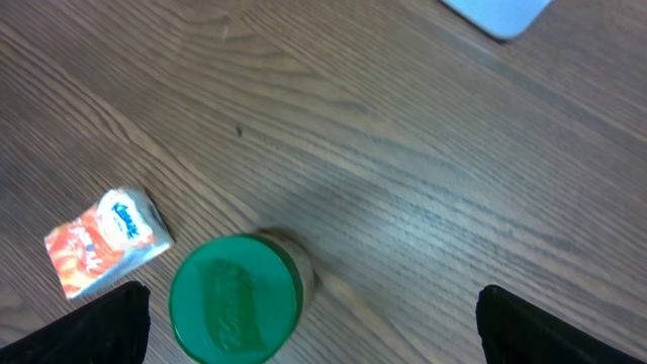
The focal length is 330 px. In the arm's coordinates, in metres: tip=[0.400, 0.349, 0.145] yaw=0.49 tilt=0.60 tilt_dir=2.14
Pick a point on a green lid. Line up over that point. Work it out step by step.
Green lid: pixel (235, 299)
Spot straight below the gripper: (332, 261)
Gap right in the picture: about -0.046 m
Gap up in the picture: about -0.013 m
Picture right, in the arm's axes = (cos(yaw), sin(yaw)) = (cos(0.49), sin(0.49)) = (0.882, 0.471)
Picture up, in the arm's axes = (-sin(yaw), cos(yaw)) = (-0.471, 0.882)
Move = gap right * picture right + gap up * picture up = -0.046 * (0.882, 0.471) + (-0.013) * (-0.471, 0.882) = (-0.034, -0.033) m
Goal = tip + move = (0.400, 0.349) + (-0.034, -0.033) = (0.366, 0.316) m
Distance to move = sqrt((-0.034)^2 + (-0.033)^2) = 0.047 m
Lined up before moving (within 0.02 m)? 0.047 >= 0.02, so no
